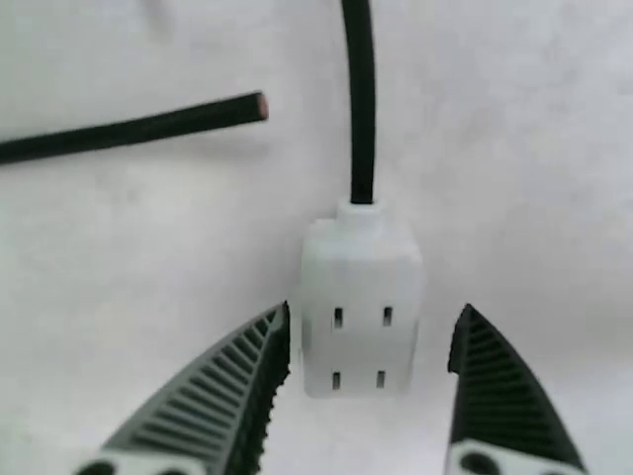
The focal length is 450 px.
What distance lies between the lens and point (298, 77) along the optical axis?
94 mm

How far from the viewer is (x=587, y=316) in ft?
0.452

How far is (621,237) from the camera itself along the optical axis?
12.2cm

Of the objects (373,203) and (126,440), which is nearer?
(126,440)

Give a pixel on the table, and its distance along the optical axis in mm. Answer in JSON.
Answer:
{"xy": [523, 148], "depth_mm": 106}

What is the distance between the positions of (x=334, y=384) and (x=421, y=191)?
0.185 ft

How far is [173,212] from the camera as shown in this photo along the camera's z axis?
110 millimetres

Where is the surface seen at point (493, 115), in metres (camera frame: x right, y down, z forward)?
(0.042, -0.026, 0.101)

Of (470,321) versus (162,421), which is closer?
(162,421)

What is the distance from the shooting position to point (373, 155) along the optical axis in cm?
10.2

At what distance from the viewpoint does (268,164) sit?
10.4 centimetres

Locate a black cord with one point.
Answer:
[357, 98]

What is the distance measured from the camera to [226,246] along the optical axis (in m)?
0.117

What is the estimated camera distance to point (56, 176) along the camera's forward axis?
0.339 ft

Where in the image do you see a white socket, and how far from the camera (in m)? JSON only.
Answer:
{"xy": [362, 297], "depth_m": 0.111}

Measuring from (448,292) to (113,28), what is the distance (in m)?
0.106

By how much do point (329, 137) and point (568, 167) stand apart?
5.9 cm

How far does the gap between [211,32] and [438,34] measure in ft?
0.148

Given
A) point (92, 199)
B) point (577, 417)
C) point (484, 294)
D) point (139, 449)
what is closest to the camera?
point (139, 449)

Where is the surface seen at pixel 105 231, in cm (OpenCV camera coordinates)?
(-5.0, 0.0, 11.1)
